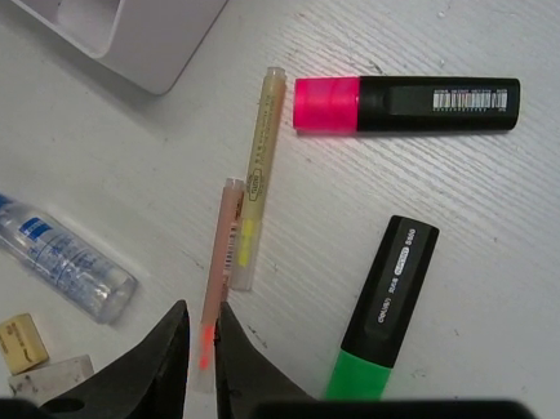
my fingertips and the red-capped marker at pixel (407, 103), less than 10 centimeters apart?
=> no
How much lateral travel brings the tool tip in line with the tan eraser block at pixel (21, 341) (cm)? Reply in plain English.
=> The left/right displacement of the tan eraser block at pixel (21, 341) relative to the tool tip is 11.8 centimeters to the left.
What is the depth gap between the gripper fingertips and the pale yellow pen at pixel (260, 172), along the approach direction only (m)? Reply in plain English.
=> The approach depth from the fingertips to the pale yellow pen at pixel (260, 172) is about 0.123 meters.
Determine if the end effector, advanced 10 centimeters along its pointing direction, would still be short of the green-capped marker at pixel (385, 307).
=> no
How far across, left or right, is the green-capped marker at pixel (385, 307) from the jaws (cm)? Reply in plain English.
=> To be in line with the green-capped marker at pixel (385, 307), the fingertips should slide 8.5 centimeters to the right.
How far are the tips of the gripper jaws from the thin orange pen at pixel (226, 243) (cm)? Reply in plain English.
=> From the end effector fingertips to the thin orange pen at pixel (226, 243) it is 12.8 centimeters.
